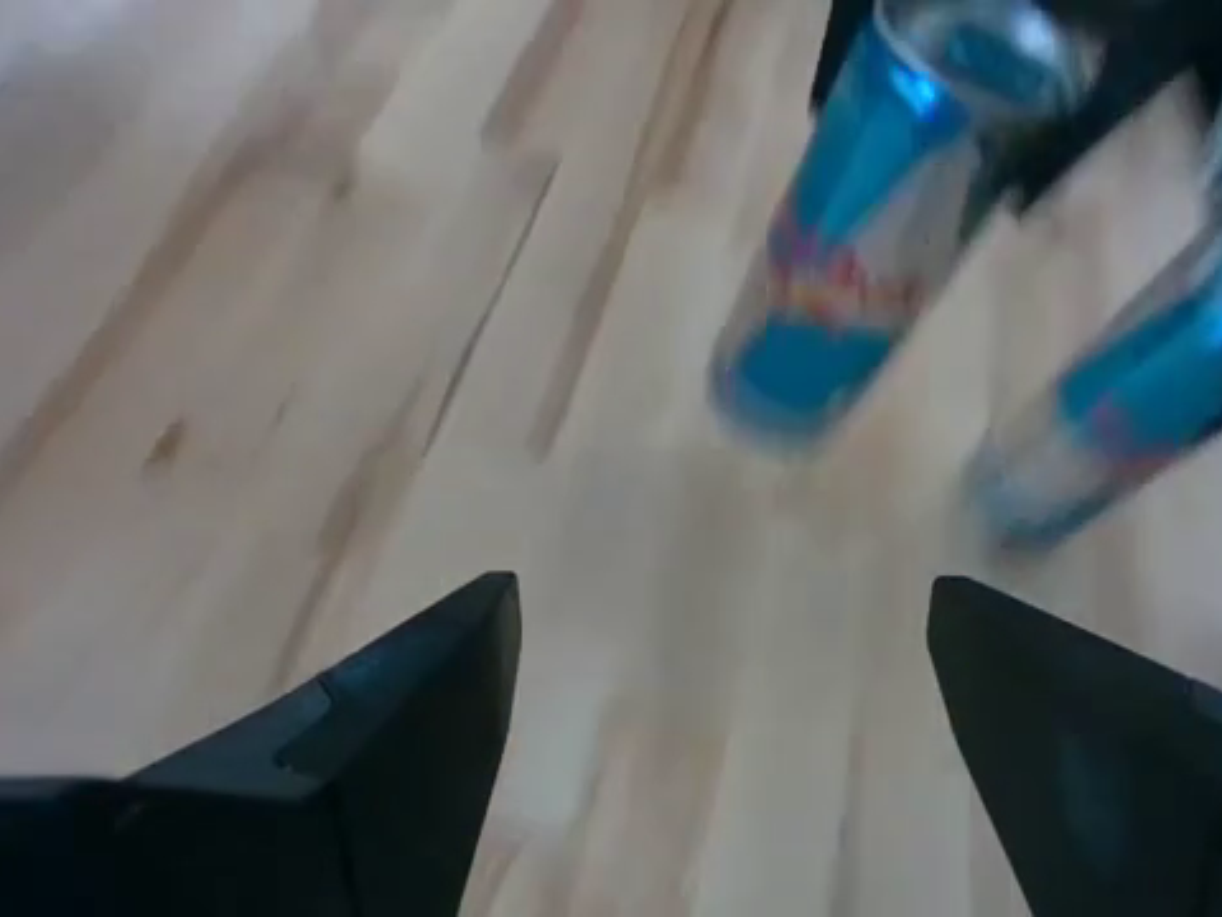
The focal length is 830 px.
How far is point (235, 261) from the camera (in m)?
0.332
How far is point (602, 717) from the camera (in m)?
0.275
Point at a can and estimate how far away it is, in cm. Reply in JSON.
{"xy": [958, 77], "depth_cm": 19.0}
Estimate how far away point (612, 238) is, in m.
0.381
